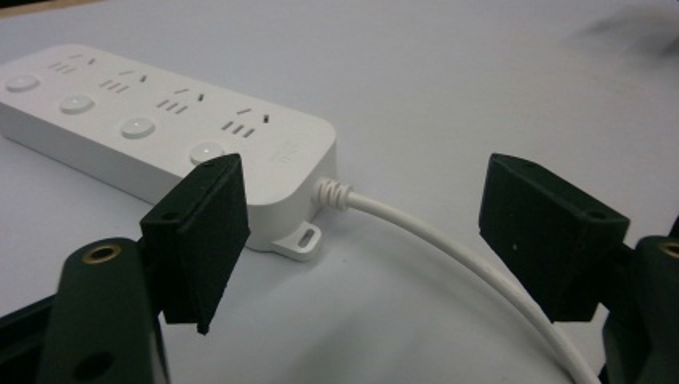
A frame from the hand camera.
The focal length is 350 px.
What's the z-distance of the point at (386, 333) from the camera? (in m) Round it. Approximately 0.13 metres.
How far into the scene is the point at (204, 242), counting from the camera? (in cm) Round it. Approximately 8 centimetres.
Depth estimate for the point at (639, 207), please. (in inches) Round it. Approximately 7 inches.
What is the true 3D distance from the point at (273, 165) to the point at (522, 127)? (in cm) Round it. Approximately 18 centimetres.
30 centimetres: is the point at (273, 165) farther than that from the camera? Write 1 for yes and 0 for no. 0
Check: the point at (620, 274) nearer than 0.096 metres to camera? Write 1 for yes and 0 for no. 1
